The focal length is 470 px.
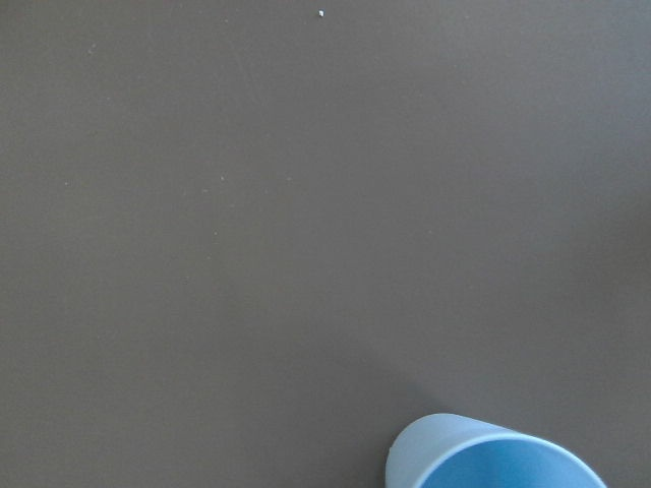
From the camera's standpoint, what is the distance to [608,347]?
24.1cm

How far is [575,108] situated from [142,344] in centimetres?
26.1

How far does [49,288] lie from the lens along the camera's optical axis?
0.239 metres

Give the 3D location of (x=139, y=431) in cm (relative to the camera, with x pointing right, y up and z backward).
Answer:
(-9.1, -9.0, -23.1)

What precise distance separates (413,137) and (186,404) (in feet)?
0.590

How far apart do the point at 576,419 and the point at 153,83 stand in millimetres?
280

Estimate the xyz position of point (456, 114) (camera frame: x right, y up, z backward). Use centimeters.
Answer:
(7.0, 7.2, -25.6)

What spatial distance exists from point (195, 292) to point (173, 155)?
0.074 m

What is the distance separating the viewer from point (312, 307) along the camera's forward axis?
241 mm

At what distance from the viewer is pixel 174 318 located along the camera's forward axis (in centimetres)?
23.9

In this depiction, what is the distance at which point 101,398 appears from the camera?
0.233 metres

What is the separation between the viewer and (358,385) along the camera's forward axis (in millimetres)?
236

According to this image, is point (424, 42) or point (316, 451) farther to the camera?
point (424, 42)

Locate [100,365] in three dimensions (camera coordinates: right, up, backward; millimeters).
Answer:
(-112, -59, -235)

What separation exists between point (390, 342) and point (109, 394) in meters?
0.141

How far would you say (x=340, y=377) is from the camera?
23.6 centimetres

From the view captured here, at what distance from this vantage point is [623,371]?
239mm

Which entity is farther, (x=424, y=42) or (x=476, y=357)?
(x=424, y=42)

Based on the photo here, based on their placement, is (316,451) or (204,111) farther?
(204,111)

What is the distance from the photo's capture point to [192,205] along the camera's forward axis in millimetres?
247

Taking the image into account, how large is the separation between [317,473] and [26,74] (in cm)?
25.9
